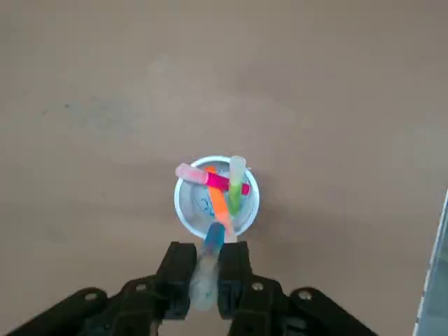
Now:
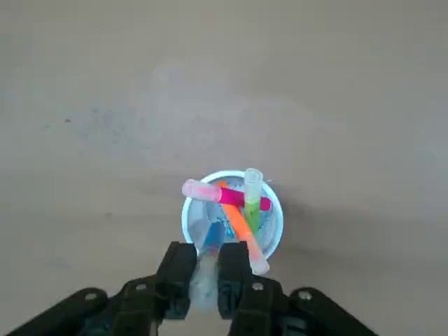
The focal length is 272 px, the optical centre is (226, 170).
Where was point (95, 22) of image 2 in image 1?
[97, 17]
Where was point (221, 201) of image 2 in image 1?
[207, 184]
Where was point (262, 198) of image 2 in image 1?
[243, 183]
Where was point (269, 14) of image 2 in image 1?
[255, 22]
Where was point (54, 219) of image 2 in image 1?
[51, 197]
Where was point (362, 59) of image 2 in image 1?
[333, 68]
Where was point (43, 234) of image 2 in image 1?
[41, 210]
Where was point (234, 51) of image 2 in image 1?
[224, 53]
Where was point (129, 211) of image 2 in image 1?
[123, 192]
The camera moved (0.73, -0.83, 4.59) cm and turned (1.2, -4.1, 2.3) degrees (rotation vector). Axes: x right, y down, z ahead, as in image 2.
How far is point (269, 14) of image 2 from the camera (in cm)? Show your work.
In image 1: (255, 22)
Lens distortion: small
With the camera's turn undone = (255, 22) rotated by (-1.2, 4.1, -2.3) degrees = (269, 27)
Disparity in y = 27 − 14 = 13 px
Pixels from centre = 27 − 170 = -143 px
Depth = (focal length × move down − pixels from centre × move ahead) / disparity = (272 × (-0.83) − (-143) × 4.59) / 13 = (-225.76 − (-656.37)) / 13 = 430.61 / 13 = 33.1 cm
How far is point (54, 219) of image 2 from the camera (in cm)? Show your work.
In image 1: (51, 197)
Lens distortion: small
With the camera's turn undone = (51, 197) rotated by (-1.2, 4.1, -2.3) degrees = (78, 208)
Disparity in x = 78 − 54 = 24 px
Pixels from centre = 78 − 226 = -148 px
Depth = (focal length × move right − pixels from centre × move ahead) / disparity = (272 × 0.73 − (-148) × 4.59) / 24 = (198.56 − (-679.32)) / 24 = 877.88 / 24 = 36.6 cm
